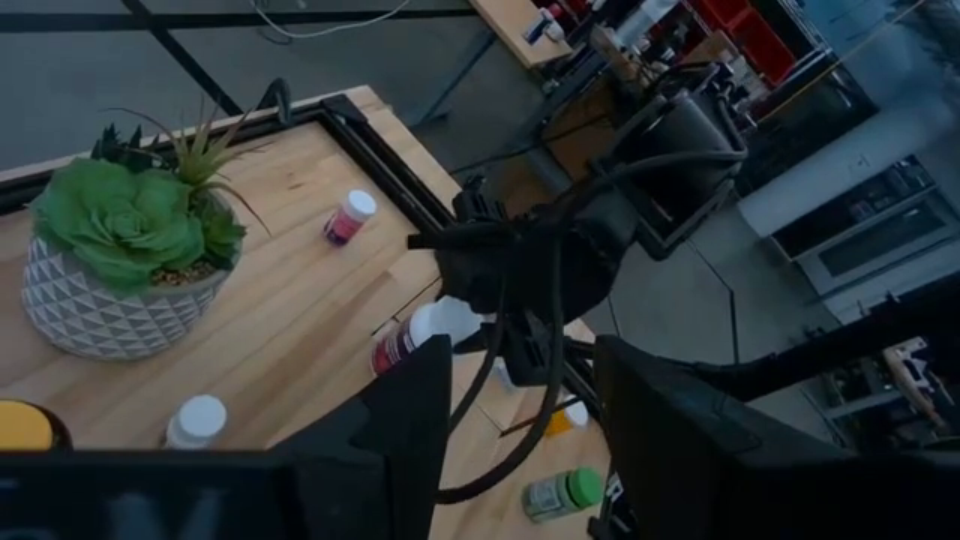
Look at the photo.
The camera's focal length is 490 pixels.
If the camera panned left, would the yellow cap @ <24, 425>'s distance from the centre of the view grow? no
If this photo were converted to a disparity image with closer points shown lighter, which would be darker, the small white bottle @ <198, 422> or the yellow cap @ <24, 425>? the small white bottle
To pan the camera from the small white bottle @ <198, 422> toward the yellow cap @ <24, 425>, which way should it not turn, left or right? right
